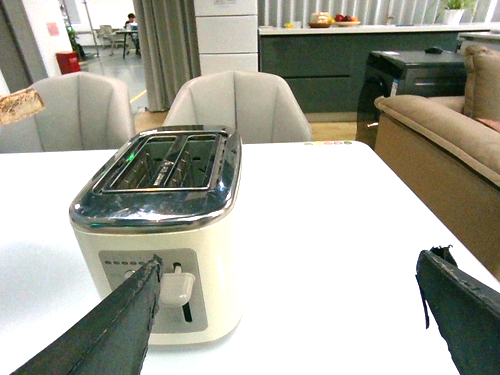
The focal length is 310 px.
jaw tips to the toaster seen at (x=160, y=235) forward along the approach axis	12.0 centimetres
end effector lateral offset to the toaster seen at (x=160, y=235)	left by 8.0 centimetres
